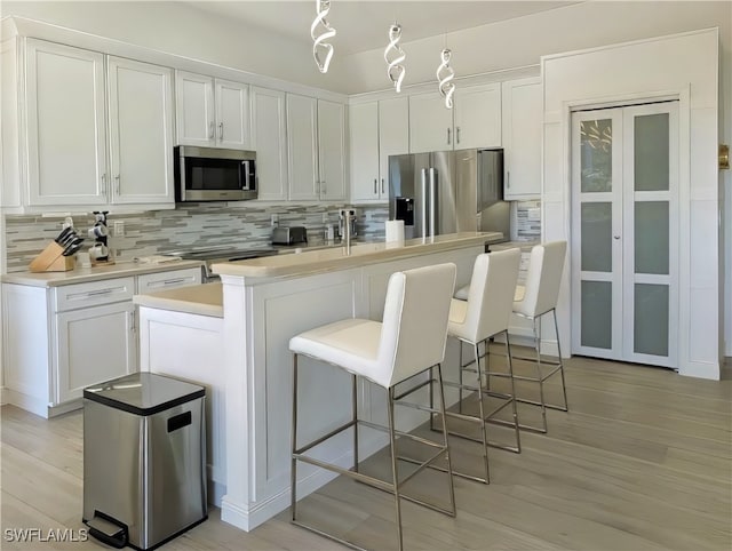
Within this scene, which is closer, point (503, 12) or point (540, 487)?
point (540, 487)

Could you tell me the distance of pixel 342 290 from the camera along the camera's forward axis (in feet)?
9.10

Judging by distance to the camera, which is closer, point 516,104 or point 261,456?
point 261,456

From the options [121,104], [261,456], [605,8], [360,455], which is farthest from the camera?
[605,8]

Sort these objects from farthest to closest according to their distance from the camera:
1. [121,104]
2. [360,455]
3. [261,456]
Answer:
[121,104] > [360,455] > [261,456]

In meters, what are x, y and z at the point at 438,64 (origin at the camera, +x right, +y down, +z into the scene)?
(0.73, -2.12, 5.97)

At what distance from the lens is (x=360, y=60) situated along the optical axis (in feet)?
21.2

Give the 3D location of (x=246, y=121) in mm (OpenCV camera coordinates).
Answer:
(-1023, -1316, 5094)

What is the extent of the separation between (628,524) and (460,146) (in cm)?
394

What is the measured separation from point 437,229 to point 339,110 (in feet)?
5.54

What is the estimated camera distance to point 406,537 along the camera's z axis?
90.0 inches

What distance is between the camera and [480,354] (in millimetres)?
3945

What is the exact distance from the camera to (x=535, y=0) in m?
5.03

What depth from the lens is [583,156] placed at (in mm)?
4723

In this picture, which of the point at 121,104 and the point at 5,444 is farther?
the point at 121,104

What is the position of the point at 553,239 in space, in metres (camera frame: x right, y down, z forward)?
(1.52, -0.29, 4.84)

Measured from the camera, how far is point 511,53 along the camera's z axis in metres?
5.50

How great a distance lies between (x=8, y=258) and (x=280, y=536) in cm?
281

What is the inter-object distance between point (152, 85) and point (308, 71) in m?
2.17

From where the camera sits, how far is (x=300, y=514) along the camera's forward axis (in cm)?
246

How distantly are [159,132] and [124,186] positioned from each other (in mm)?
522

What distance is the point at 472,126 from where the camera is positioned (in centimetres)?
552

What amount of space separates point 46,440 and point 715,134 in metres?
4.67
